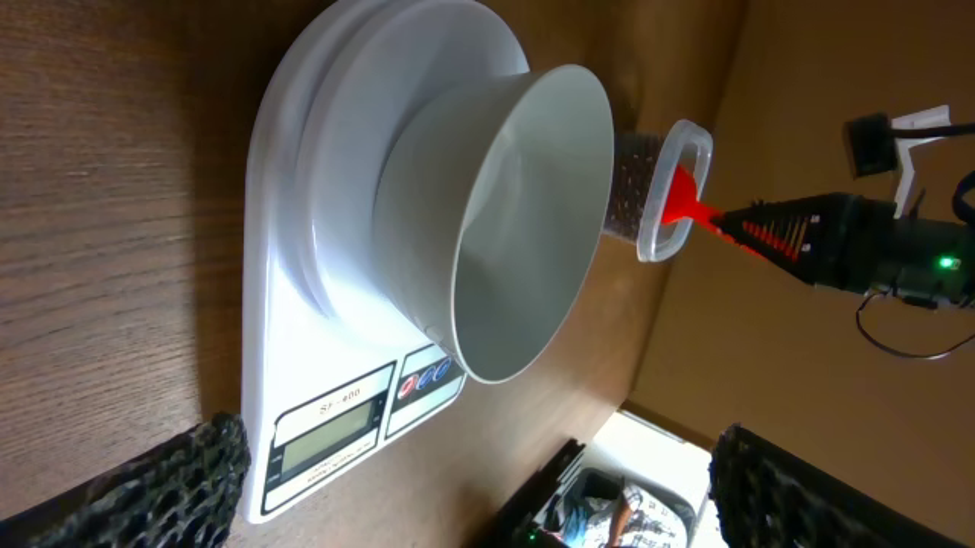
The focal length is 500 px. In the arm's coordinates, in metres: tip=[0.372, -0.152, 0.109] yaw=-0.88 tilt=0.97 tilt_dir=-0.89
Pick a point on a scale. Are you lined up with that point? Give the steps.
Scale: at (351, 378)
Going straight down, the gripper lands at: (163, 277)
Offset right in the picture: about 0.053 m
Offset up in the picture: about -0.066 m
Picture right, in the arm's axes = (cos(yaw), sin(yaw)) = (cos(-0.88), sin(-0.88)) = (0.637, -0.771)
Picture up, in the arm's axes = (-sin(yaw), cos(yaw)) = (0.771, 0.637)
Move = offset right * picture right + offset up * picture up = 0.053 * (0.637, -0.771) + (-0.066) * (0.771, 0.637) = (-0.017, -0.083) m
New position = tip + move = (0.372, -0.152) + (-0.017, -0.083) = (0.355, -0.235) m
Length of the move = sqrt((-0.017)^2 + (-0.083)^2) = 0.085 m
Lined up (within 0.02 m)? 0.085 >= 0.02, so no
